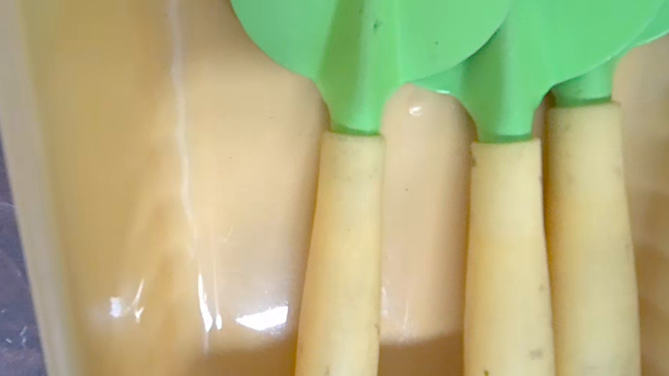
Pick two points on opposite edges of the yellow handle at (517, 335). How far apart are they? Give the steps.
True size ≈ 2.3 cm
Edge pixels: (464, 337), (552, 334)
Size in pixels = √((552 - 464)² + (337 - 334)²) = 88 px
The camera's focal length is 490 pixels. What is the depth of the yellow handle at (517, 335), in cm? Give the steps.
Distance from the camera = focal length · true size / size in pixels = 490 · 2.3 / 88 = 12.8 cm
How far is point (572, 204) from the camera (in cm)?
13.1
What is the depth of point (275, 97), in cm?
13.4
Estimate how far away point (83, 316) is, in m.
0.092
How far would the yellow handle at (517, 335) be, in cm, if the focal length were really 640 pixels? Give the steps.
Distance from the camera = focal length · true size / size in pixels = 640 · 2.3 / 88 = 16.7 cm
